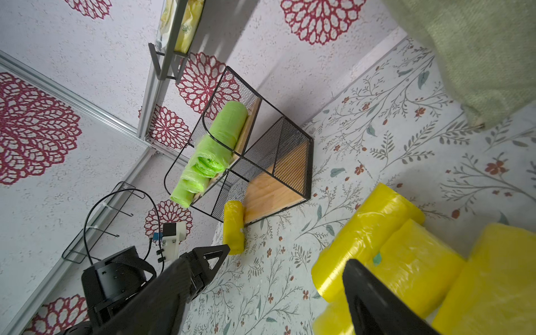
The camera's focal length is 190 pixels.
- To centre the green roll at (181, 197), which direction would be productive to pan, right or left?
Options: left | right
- left
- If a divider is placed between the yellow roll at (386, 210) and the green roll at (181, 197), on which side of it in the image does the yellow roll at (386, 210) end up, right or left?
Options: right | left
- right
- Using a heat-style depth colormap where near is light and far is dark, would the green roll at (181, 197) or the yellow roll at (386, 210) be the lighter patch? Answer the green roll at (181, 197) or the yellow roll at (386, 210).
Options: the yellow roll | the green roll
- the yellow roll
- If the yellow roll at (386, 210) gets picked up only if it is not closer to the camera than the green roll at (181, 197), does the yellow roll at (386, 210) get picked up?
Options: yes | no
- no
